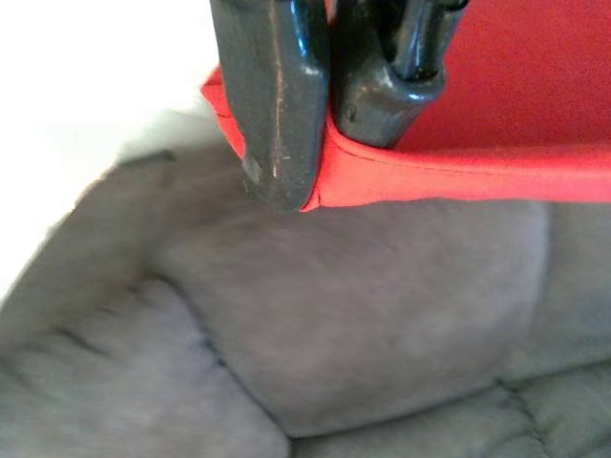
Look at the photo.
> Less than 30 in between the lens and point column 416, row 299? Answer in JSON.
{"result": true}
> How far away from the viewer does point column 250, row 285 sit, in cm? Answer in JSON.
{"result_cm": 45.5}
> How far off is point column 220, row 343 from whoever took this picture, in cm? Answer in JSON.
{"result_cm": 49.1}
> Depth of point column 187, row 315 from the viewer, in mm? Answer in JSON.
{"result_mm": 439}
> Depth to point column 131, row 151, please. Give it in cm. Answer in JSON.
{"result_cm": 77.2}
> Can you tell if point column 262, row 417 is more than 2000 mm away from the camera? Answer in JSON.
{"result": false}
